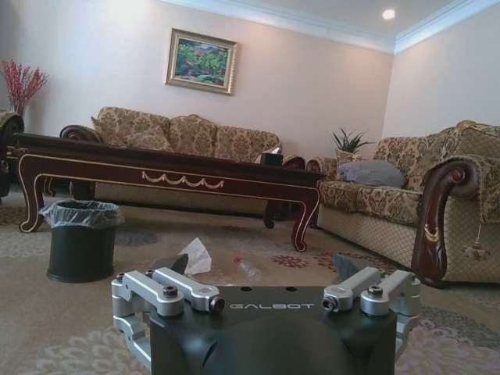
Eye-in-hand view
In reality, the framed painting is 79 centimeters wide.
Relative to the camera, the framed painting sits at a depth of 370 centimeters.
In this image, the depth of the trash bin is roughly 106 centimeters.
